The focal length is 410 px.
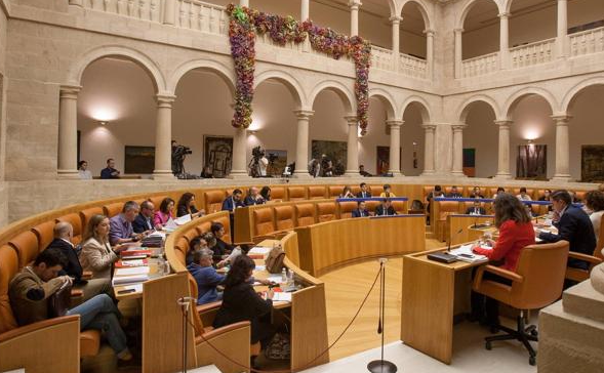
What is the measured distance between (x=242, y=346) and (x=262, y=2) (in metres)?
16.3

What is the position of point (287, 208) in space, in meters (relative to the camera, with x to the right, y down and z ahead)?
(-0.32, 0.50, 9.30)

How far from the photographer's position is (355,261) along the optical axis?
8.70 metres

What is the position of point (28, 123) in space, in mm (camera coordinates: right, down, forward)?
(-6488, -1495, 9757)

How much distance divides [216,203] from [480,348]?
802cm

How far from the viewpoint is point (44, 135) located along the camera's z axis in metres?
9.93

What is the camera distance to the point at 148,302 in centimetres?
341

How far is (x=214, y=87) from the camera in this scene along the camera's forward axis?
16401mm

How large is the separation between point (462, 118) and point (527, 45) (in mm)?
3836

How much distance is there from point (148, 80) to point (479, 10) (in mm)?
15856

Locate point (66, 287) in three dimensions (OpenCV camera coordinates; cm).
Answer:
(-192, 82, 336)

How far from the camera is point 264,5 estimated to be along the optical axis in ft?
56.2

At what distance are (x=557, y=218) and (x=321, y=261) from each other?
394 centimetres

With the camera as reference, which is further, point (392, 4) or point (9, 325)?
point (392, 4)

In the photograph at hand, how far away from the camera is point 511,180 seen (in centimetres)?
1628

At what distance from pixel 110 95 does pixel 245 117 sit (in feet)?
17.7

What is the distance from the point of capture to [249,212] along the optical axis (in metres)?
8.56

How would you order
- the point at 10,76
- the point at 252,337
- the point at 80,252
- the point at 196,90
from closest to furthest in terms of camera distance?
the point at 252,337, the point at 80,252, the point at 10,76, the point at 196,90

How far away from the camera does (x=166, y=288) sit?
3.47 metres

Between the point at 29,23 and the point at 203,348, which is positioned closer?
the point at 203,348

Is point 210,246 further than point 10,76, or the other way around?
point 10,76

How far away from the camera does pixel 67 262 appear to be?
157 inches

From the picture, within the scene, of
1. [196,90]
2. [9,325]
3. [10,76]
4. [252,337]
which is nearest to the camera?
[9,325]
